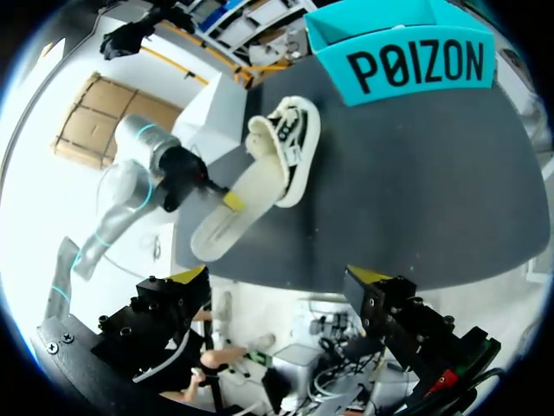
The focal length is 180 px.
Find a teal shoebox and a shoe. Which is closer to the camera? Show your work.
Teal shoebox: pixel (377, 67), depth ~ 21.7 cm
Shoe: pixel (287, 134), depth ~ 32.1 cm
Depths: 21.7 < 32.1
Answer: teal shoebox
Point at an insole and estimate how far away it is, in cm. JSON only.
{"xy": [260, 186], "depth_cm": 31.9}
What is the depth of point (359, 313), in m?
0.078
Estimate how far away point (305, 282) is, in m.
0.313
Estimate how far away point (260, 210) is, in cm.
31.3
